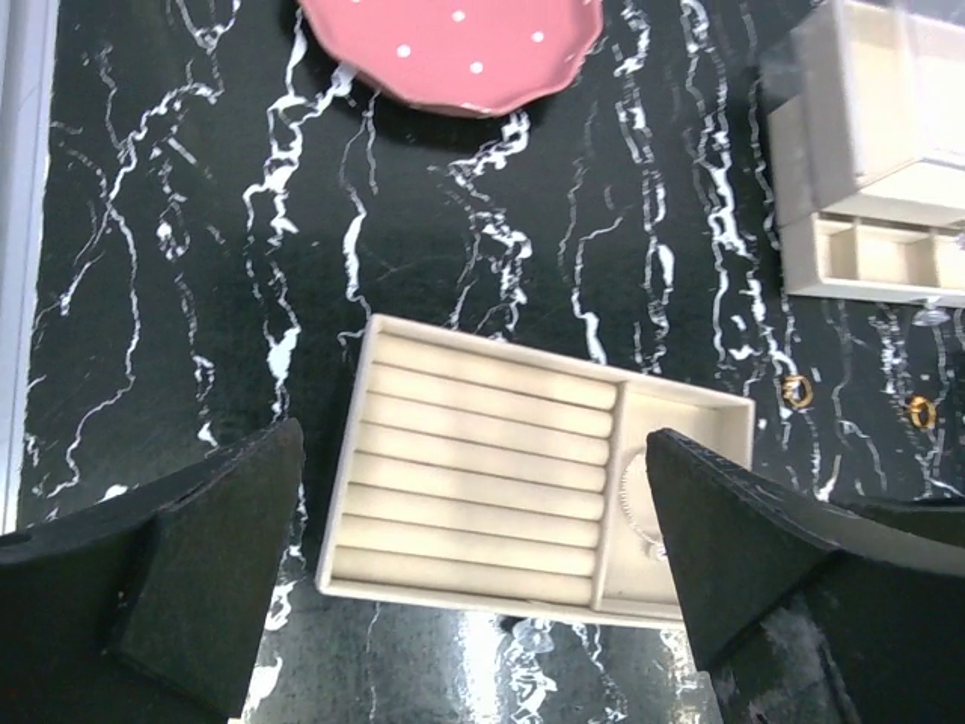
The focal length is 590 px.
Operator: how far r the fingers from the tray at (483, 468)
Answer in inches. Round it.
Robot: I estimate 6 inches.
